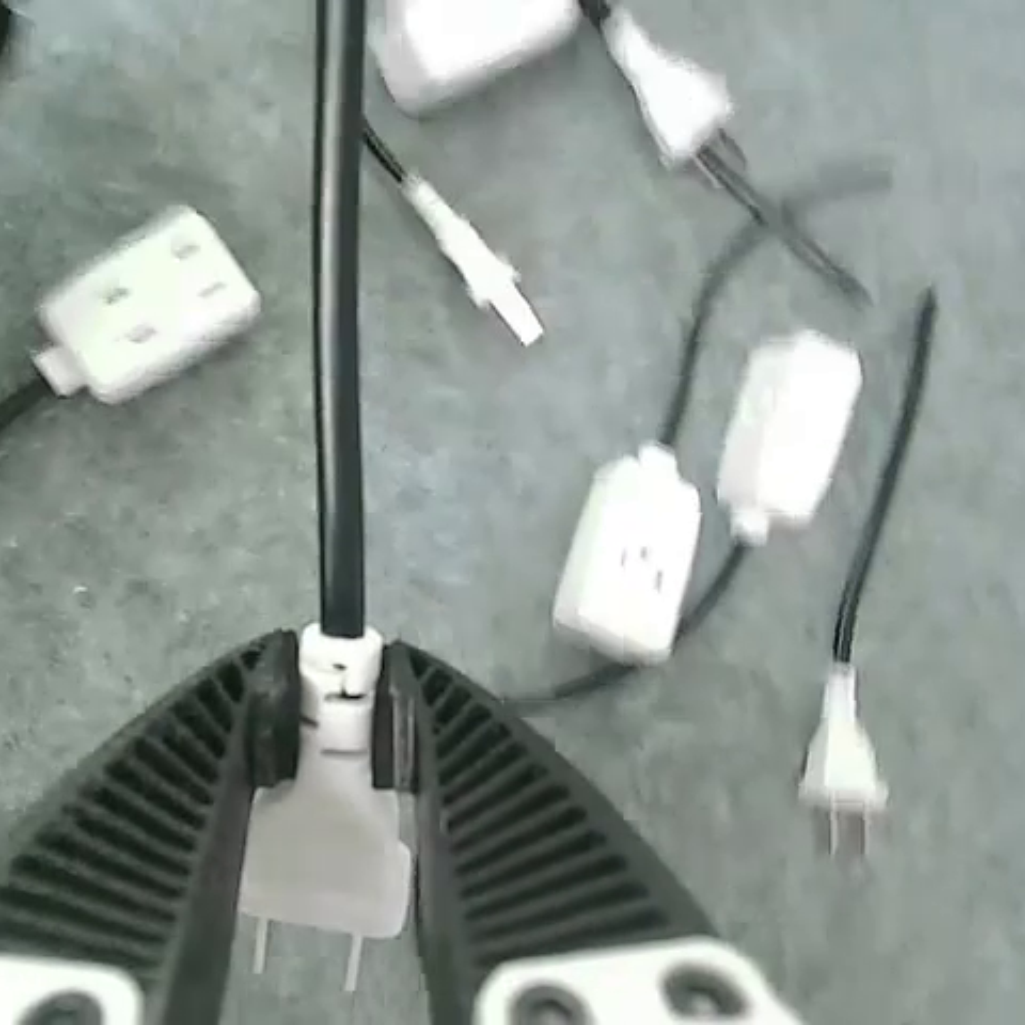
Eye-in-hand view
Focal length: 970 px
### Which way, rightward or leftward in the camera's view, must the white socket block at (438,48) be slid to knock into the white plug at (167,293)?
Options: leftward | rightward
leftward

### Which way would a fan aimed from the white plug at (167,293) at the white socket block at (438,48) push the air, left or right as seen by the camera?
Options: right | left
right

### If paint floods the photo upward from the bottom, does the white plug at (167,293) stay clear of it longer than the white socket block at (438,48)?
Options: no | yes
no

